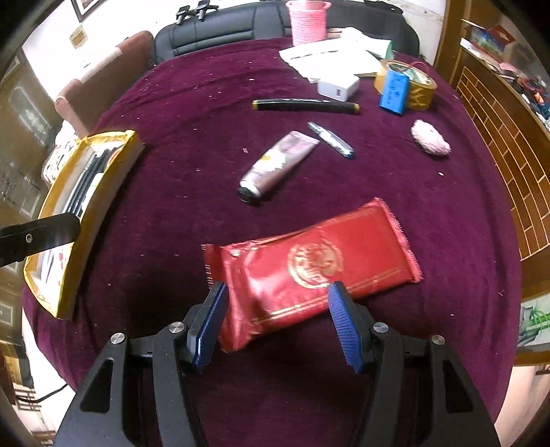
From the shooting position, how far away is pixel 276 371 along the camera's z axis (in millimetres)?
142

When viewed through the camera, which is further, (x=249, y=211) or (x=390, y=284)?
(x=249, y=211)

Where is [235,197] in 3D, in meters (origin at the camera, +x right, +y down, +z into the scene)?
(-0.039, -0.036, 0.207)

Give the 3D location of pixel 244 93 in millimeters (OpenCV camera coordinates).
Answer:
(-47, -222, 284)

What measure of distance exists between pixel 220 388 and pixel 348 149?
0.856 ft

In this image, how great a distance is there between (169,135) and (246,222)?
0.666 ft

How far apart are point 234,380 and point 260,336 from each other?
46mm

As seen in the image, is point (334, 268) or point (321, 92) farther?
point (321, 92)

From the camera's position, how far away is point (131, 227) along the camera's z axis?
0.212 metres

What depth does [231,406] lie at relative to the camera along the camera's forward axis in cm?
13.2

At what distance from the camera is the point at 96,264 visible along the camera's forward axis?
0.199 m

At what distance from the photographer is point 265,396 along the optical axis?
13.4 centimetres

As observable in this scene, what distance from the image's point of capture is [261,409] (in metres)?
0.130

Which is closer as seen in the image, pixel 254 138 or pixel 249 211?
pixel 249 211

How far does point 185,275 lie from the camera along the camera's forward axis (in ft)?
0.598

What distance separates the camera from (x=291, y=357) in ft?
0.479

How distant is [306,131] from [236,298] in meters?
0.200

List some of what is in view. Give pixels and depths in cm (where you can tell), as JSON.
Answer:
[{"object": "pink cup", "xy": [307, 22]}, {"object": "tan tape roll", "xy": [421, 87], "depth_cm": 20.0}, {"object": "small blue pen", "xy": [331, 139], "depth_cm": 21.3}, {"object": "black marker", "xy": [305, 104], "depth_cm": 24.1}, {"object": "red foil packet", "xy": [309, 271], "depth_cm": 14.8}, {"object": "blue block", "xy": [395, 91], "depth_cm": 21.2}]
